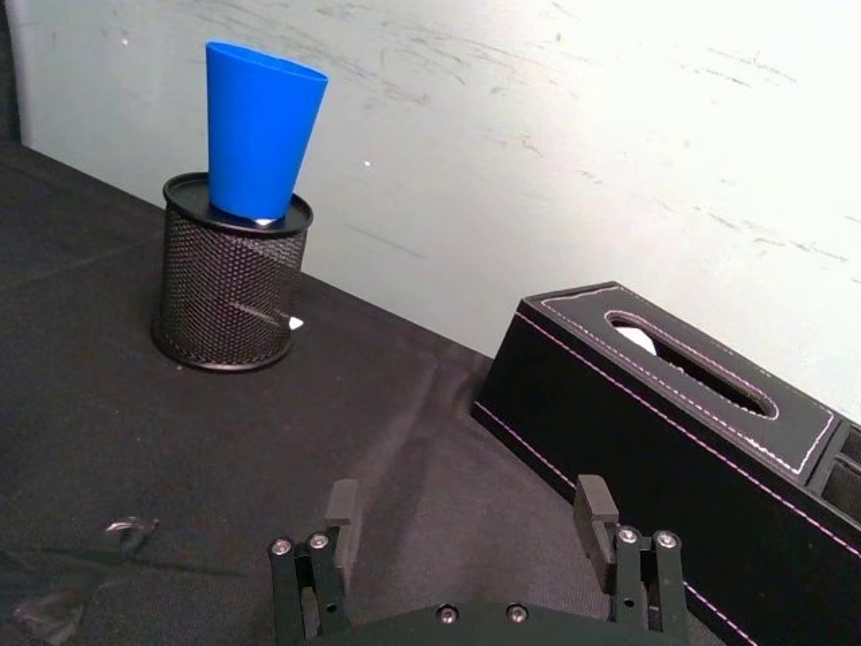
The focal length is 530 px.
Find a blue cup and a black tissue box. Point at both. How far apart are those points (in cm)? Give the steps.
Blue cup: at (264, 100), depth ≈ 25.8 cm
Black tissue box: at (709, 451), depth ≈ 26.2 cm
Offset in the image plane ≈ 28.0 cm
Depth offset = 26.2 − 25.8 = 0.4 cm
Straight-line distance = √(offset in the image plane² + depth offset²) = √(28.0² + 0.4²) = 28.0 cm
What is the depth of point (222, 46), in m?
0.278
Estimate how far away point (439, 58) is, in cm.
60.4
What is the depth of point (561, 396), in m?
0.314
